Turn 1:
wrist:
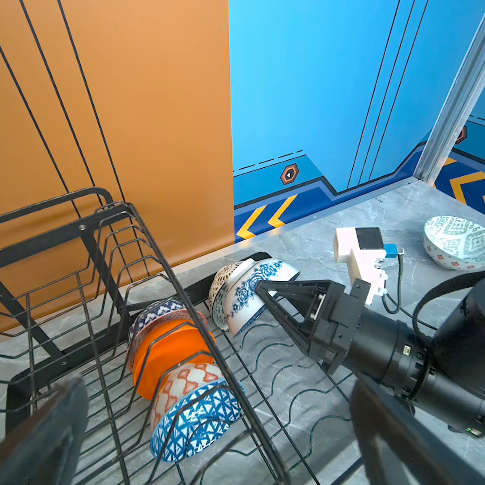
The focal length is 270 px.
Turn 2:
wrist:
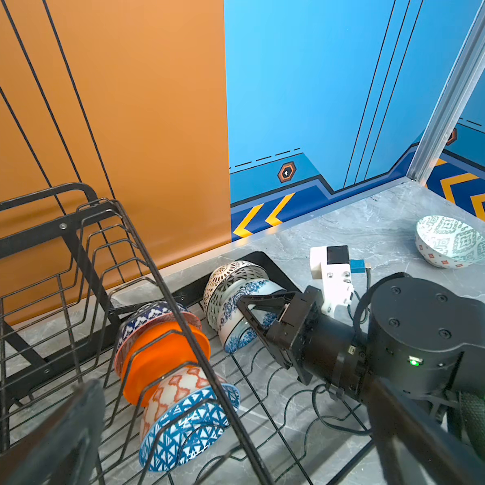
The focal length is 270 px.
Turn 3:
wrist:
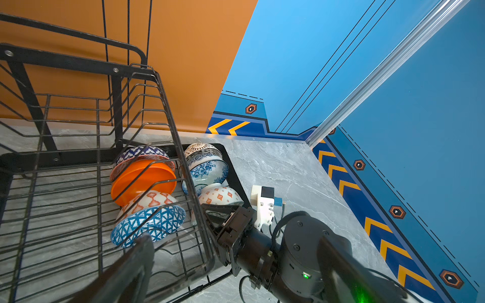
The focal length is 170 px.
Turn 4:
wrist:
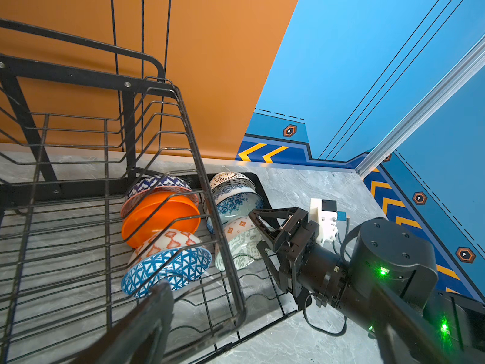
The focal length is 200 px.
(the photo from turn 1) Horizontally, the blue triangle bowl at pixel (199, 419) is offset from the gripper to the left.
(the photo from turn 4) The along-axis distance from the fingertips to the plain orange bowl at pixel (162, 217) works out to 19 cm.
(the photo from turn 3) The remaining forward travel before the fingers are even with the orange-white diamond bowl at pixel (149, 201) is 15 cm.
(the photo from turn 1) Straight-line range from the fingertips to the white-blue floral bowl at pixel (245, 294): 22 cm.
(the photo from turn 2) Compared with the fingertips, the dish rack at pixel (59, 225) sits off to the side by 17 cm to the left.
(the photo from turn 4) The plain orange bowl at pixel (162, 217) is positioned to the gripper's left.
